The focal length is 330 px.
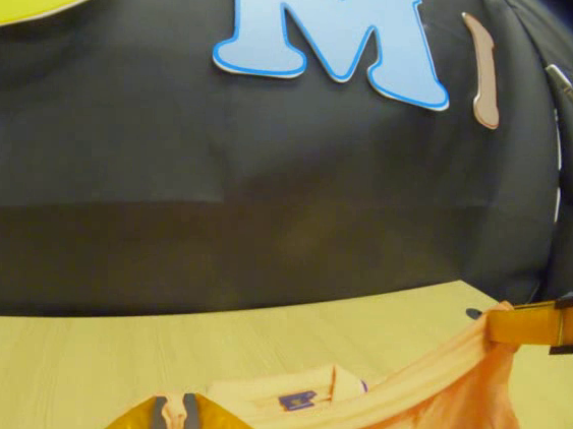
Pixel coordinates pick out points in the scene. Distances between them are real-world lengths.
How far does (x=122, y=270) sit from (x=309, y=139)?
1.075 feet

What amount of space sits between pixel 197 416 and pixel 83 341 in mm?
297

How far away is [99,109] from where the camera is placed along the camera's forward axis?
0.32 meters

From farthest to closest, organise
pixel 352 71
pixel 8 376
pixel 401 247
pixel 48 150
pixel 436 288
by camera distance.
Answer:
pixel 436 288 > pixel 401 247 > pixel 352 71 > pixel 48 150 > pixel 8 376

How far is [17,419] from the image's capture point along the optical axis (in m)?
0.16

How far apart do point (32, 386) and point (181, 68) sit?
0.45 m

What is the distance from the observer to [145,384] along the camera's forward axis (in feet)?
0.87

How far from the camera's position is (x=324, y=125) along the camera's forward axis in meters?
0.45

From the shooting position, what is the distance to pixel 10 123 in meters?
0.27

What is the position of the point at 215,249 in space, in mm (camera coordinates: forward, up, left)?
(424, -53, 94)

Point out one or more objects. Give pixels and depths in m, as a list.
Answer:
- small dark neck label (296, 402): 0.278 m
- counter (10, 388): 0.187 m

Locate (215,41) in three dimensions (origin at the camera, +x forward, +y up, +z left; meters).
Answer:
(0.370, 0.262, 0.069)

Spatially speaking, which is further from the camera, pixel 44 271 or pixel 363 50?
pixel 363 50

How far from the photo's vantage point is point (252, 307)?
476 millimetres

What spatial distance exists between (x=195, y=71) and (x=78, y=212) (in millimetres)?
251

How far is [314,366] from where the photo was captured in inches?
14.03

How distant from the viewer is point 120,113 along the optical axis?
0.34 meters

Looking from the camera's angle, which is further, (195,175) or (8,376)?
(195,175)
